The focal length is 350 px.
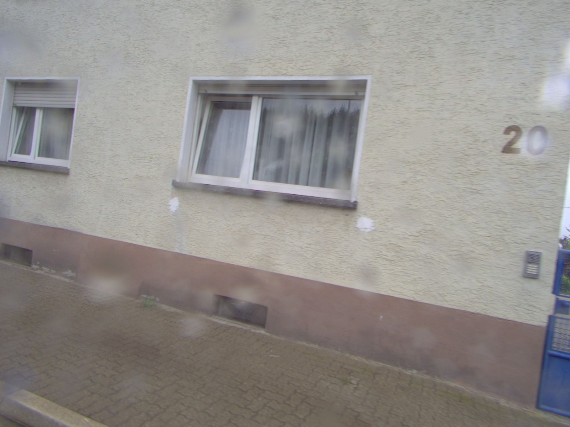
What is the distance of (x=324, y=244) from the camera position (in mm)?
4044

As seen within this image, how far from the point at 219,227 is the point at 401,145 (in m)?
2.43

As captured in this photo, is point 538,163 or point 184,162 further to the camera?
point 184,162

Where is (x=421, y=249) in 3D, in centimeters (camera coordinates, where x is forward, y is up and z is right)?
(363, -36, 144)

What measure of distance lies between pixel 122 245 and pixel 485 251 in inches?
184

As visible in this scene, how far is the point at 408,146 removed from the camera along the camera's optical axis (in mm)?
3738

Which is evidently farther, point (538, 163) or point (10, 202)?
point (10, 202)

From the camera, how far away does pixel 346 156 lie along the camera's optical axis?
453cm

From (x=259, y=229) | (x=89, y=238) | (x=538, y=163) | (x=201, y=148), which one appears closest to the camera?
(x=538, y=163)

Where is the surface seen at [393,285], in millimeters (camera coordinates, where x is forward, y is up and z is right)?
(3697, -741, 1161)

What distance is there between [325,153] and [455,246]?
1988 millimetres

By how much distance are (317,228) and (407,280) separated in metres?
1.14

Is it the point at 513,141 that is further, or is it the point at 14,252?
the point at 14,252

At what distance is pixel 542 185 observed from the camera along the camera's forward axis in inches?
128

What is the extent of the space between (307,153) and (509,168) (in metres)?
2.37

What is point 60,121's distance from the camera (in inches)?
257

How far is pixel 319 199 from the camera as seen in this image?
4083mm

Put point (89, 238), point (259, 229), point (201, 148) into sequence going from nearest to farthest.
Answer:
point (259, 229) < point (201, 148) < point (89, 238)

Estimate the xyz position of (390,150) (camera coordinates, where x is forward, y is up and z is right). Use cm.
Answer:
(382, 66, 116)

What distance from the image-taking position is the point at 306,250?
4102 millimetres

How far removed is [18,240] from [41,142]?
1653 millimetres

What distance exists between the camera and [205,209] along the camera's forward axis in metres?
4.70

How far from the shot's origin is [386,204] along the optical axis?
3.79m
